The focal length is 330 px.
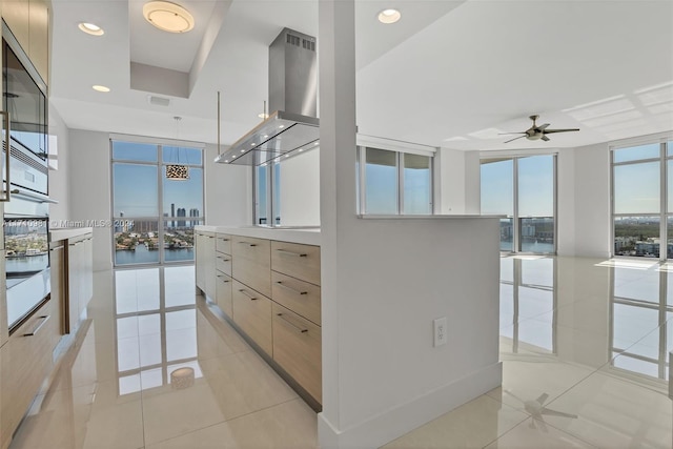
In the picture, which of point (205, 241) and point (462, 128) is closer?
point (205, 241)

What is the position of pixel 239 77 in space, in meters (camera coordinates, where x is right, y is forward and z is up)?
(-1.03, 3.50, 1.56)

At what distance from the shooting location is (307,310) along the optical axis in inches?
61.0

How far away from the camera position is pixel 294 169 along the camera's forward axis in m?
7.19

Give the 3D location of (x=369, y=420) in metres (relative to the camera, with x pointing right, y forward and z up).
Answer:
(0.14, 1.36, -0.80)

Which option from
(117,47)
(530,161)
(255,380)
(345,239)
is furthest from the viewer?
(530,161)

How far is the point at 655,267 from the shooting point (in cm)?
602

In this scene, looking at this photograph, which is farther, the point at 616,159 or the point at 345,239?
the point at 616,159

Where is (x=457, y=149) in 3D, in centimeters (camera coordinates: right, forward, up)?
(314, 855, 193)

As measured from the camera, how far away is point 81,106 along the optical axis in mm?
5094

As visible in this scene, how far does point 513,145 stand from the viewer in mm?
8023

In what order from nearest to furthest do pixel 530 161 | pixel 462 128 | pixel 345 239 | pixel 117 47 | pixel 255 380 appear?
pixel 345 239
pixel 255 380
pixel 117 47
pixel 462 128
pixel 530 161

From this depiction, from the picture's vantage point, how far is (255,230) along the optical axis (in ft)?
7.07

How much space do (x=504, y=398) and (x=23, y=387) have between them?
7.35ft

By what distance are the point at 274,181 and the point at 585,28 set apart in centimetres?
584

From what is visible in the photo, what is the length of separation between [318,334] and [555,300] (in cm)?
331

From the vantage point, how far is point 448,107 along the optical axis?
529 cm

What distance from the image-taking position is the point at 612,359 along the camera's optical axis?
2.11 metres

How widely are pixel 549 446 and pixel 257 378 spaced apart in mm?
1466

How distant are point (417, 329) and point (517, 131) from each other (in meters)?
6.73

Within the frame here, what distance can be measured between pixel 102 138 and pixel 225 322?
5.82 metres

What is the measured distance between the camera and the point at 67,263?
2.47 meters

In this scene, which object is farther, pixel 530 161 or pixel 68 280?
pixel 530 161
